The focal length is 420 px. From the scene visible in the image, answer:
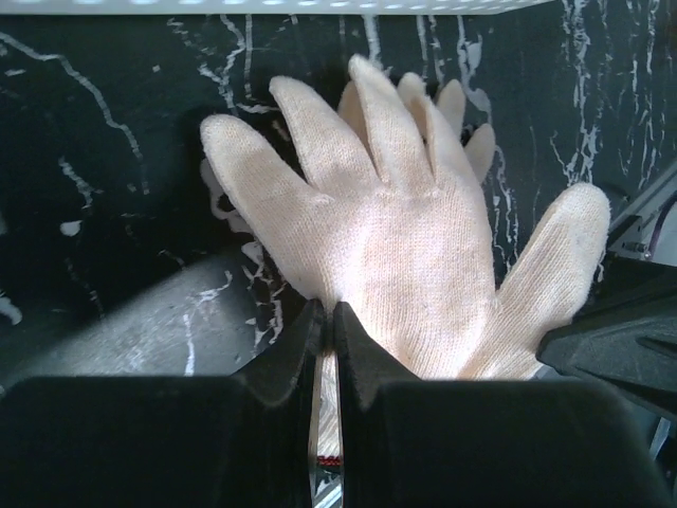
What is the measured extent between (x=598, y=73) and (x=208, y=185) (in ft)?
1.146

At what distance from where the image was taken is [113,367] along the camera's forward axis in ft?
0.525

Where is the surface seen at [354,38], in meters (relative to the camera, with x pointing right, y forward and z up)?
(0.012, 0.195, 0.104)

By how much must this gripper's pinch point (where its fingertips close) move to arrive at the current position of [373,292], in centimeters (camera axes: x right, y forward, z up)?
(1.7, 1.0, 0.5)

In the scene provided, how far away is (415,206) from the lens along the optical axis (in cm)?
16.8

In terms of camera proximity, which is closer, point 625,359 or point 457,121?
point 625,359

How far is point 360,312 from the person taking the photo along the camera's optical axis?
0.157 m

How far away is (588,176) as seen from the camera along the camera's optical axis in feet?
1.221

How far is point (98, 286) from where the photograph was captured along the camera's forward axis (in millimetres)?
151

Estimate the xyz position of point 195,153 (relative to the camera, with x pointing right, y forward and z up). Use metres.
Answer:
(-0.053, 0.162, 0.041)

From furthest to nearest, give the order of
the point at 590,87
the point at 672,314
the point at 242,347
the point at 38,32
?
the point at 590,87, the point at 242,347, the point at 672,314, the point at 38,32

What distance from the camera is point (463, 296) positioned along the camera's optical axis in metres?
0.169

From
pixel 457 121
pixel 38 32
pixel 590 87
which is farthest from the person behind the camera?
pixel 590 87

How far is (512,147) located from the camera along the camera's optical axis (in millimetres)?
291

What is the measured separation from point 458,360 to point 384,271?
4.8cm

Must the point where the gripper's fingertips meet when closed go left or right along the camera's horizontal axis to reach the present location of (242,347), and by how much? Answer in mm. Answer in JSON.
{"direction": "left", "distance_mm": 40}

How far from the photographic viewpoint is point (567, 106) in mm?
325

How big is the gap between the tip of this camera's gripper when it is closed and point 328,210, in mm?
36

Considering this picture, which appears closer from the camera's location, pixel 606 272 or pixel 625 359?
pixel 625 359

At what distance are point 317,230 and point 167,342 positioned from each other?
80mm

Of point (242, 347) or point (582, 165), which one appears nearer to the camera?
point (242, 347)

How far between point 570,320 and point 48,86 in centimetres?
20.7

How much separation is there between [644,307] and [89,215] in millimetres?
209

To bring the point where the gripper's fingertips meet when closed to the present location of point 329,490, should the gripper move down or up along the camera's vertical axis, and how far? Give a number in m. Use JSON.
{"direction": "down", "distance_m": 0.123}

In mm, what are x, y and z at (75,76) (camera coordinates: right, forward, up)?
(-84, 134, 59)

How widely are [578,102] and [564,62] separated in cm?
4.0

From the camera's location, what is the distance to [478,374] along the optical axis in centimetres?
17.3
